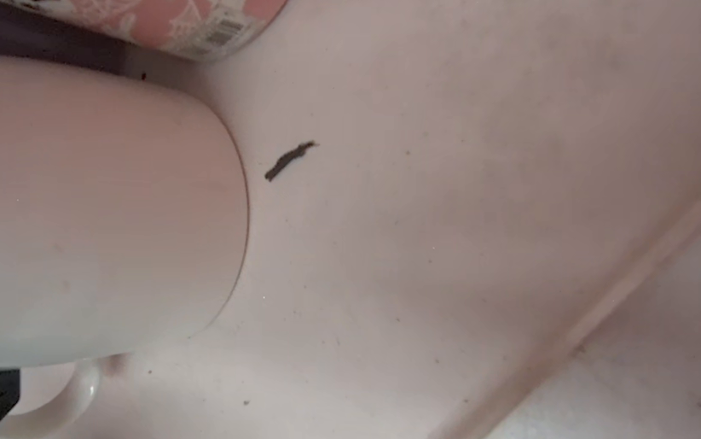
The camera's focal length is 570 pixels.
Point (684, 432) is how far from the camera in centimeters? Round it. 12
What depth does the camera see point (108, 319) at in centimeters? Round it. 15
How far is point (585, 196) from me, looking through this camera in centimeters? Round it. 13
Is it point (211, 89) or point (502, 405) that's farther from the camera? point (211, 89)
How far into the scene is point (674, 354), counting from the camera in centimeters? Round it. 12
